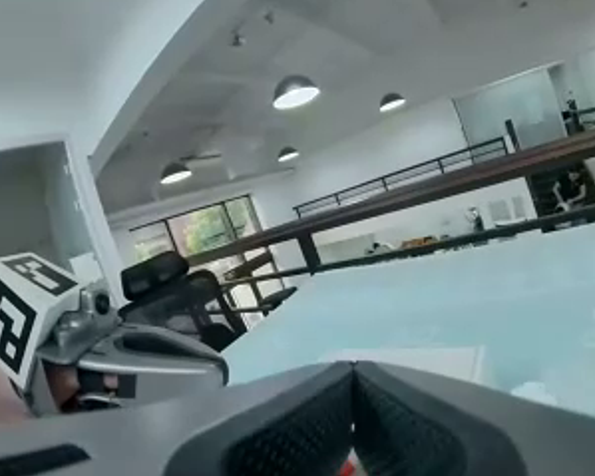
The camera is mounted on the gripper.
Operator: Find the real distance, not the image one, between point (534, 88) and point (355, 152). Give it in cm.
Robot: 434 centimetres
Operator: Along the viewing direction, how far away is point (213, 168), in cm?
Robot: 567 centimetres
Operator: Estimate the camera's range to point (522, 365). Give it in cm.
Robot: 35 centimetres
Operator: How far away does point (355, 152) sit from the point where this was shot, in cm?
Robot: 677 centimetres
